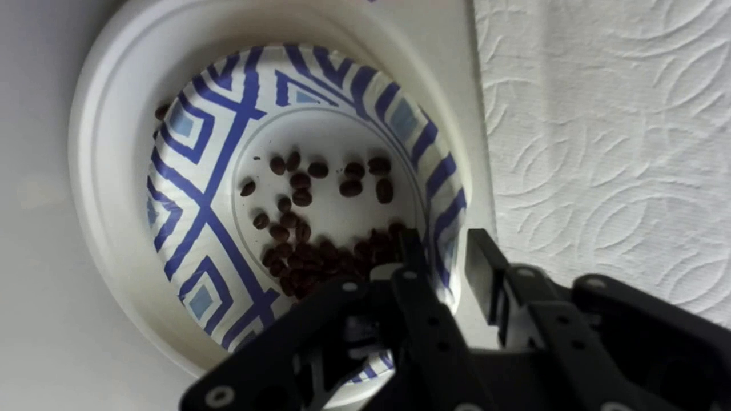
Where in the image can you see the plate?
(111, 170)

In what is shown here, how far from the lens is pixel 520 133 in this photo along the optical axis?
0.569ft

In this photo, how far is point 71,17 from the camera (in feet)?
0.746

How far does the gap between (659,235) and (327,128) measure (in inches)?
5.69

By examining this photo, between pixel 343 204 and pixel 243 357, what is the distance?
11.7 centimetres

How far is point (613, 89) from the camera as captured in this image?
0.520 ft

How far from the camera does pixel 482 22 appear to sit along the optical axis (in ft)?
0.546

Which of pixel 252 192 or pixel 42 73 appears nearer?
pixel 252 192

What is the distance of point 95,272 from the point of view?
27.7 centimetres

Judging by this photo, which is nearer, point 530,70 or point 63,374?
point 530,70

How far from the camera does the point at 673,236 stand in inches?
6.48

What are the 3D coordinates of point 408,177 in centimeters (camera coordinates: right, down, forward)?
(1.8, -1.4, 18.7)

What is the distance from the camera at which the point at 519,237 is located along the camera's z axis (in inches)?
7.28

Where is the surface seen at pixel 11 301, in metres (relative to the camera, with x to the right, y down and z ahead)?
(-0.268, 0.070, 0.315)

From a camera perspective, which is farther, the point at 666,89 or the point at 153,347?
the point at 153,347

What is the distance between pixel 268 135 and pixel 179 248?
79 millimetres

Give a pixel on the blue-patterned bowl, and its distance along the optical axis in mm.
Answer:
(349, 214), 203 mm

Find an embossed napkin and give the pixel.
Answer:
(605, 170)

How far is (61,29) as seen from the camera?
0.232m

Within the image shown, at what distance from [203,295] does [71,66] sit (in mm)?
150
